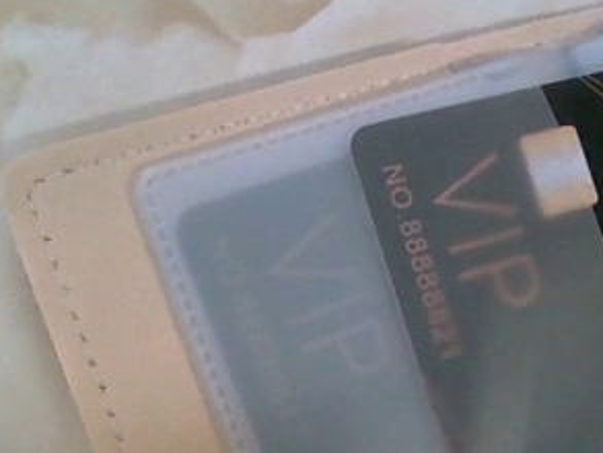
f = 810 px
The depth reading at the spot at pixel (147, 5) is 11cm.
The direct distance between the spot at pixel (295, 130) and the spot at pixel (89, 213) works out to 3cm.
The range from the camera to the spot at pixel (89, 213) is 10cm.
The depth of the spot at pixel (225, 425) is 10cm.
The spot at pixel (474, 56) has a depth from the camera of 12cm.
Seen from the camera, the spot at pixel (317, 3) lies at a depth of 12cm.
